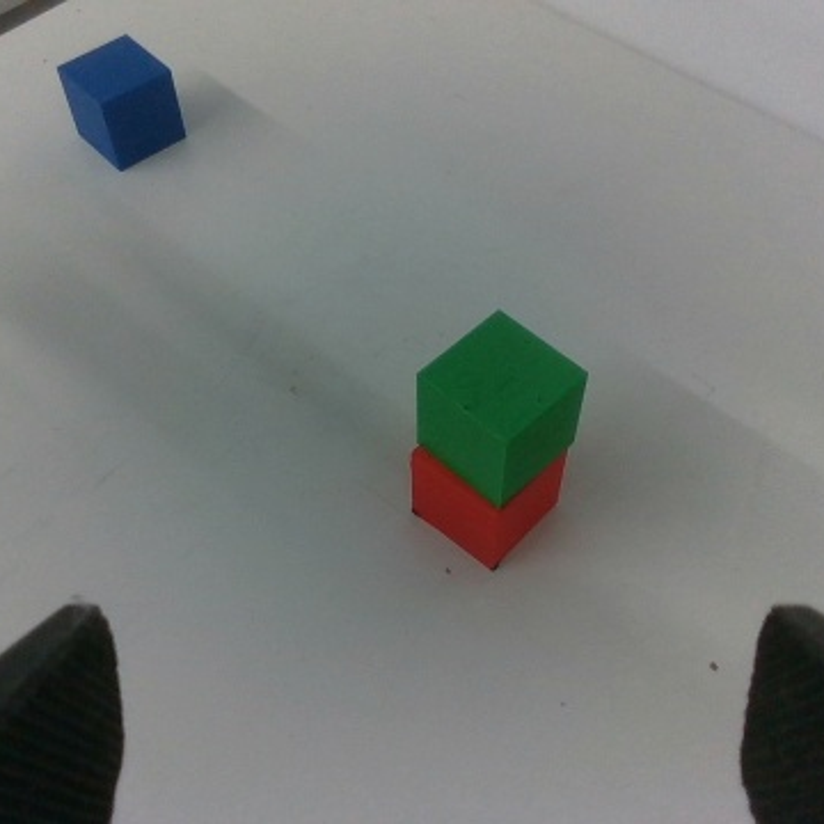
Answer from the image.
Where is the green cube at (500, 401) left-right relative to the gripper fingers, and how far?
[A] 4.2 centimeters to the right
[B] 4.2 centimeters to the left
[A]
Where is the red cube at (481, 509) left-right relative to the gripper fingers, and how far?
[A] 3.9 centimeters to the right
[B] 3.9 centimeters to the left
[A]
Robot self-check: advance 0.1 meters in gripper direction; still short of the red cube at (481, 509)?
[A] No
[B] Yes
[B]
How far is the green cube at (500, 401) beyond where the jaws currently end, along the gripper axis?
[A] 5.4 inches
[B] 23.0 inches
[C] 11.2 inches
[C]
